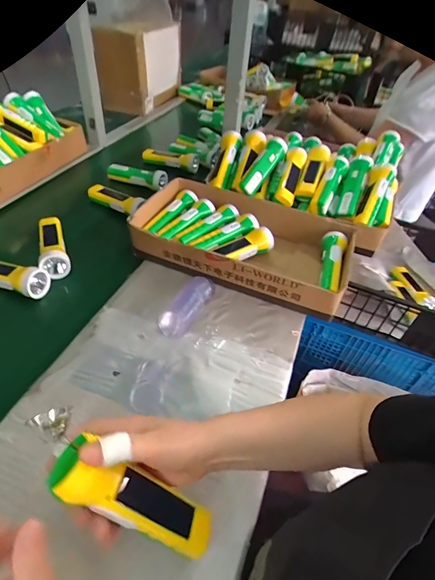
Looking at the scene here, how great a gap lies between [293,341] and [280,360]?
0.052 metres

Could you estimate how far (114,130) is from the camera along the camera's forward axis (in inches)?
50.89

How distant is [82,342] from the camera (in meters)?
0.532

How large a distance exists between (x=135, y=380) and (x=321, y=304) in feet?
1.081

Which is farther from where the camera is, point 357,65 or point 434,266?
point 357,65

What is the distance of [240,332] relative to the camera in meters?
0.576

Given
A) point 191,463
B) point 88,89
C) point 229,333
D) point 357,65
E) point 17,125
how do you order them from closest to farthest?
point 191,463 → point 229,333 → point 17,125 → point 88,89 → point 357,65

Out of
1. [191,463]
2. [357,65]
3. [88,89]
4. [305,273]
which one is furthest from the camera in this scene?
[357,65]

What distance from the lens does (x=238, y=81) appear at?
2.601 feet

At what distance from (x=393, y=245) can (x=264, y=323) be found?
25.90 inches

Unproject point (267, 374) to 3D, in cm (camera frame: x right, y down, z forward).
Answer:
(7.7, 13.0, 51.5)

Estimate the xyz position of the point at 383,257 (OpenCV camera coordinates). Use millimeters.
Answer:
(520, -103, 1048)

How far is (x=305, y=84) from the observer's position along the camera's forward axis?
1465mm

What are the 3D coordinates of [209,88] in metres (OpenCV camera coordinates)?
(-0.032, -0.842, 1.397)

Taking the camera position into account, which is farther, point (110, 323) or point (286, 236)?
point (286, 236)

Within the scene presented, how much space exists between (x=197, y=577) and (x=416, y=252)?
3.319ft

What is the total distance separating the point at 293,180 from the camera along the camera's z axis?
760 mm

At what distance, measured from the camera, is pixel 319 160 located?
78.5cm

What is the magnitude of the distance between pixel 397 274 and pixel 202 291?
0.696 m

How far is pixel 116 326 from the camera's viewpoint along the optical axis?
0.558 m

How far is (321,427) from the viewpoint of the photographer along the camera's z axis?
36.7 centimetres

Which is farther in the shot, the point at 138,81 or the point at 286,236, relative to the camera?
the point at 138,81

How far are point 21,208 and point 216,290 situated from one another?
1.945 ft
